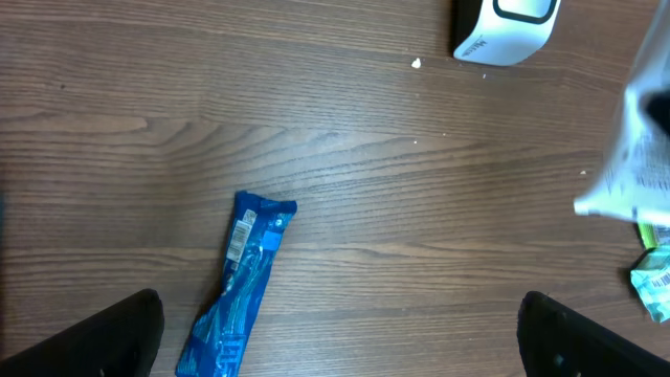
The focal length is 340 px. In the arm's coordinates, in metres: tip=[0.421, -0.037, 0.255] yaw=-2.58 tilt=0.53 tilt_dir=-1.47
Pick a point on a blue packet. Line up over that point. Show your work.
Blue packet: at (213, 352)
Spot straight below the gripper: (274, 227)
Error right in the picture ~ -0.054 m
Error up in the picture ~ -0.115 m
Picture right, in the arm's axes = (cos(yaw), sin(yaw)) = (cos(-2.58), sin(-2.58)) = (-0.846, -0.533)
Picture up, in the arm's axes = (-sin(yaw), cos(yaw)) = (0.533, -0.846)
Move = error right * picture right + error up * picture up = -0.054 * (-0.846, -0.533) + (-0.115) * (0.533, -0.846) = (-0.016, 0.126) m
Goal = tip + move = (0.421, -0.037) + (-0.016, 0.126) = (0.405, 0.089) m
Distance to move = sqrt((-0.016)**2 + 0.126**2) = 0.127 m
Already lined up (within 0.02 m)? 0.127 >= 0.02, so no
